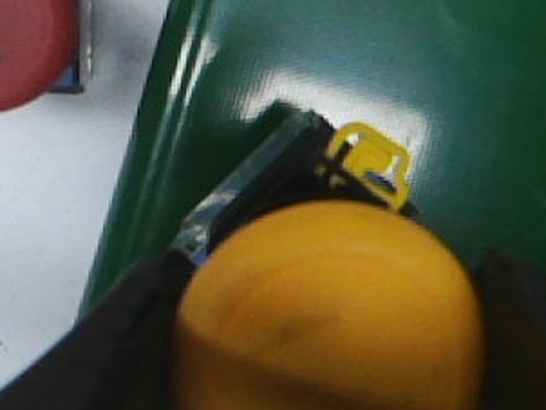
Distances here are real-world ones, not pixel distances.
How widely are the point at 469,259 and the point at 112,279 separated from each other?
8.0cm

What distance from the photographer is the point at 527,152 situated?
200 millimetres

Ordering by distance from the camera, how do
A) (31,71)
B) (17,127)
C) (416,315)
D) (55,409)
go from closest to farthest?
1. (55,409)
2. (416,315)
3. (31,71)
4. (17,127)

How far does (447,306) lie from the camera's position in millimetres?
116

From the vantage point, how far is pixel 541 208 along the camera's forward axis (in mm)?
202

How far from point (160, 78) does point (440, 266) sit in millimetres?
98

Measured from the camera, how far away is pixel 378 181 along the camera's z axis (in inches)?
7.45

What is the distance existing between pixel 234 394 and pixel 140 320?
0.02 metres

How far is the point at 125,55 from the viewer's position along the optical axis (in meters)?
0.26

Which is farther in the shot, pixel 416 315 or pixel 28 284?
pixel 28 284

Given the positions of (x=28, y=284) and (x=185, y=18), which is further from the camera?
(x=28, y=284)

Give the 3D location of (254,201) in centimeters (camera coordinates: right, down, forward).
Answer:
(-0.4, -0.1, 16.7)

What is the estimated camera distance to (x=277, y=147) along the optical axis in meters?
0.17

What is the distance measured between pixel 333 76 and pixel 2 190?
0.377 feet

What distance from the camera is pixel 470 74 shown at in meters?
0.20

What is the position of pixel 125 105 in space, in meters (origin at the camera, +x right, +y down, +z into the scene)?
(-0.043, -0.029, 0.261)

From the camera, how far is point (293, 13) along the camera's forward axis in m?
0.19

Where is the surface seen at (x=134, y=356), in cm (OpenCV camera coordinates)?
(-1.5, 1.7, 10.1)

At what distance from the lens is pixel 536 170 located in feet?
0.66

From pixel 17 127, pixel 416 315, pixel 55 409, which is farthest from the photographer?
pixel 17 127

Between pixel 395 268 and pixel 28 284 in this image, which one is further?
pixel 28 284

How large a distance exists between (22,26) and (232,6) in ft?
0.14

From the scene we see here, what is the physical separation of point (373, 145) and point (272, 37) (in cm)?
3.3
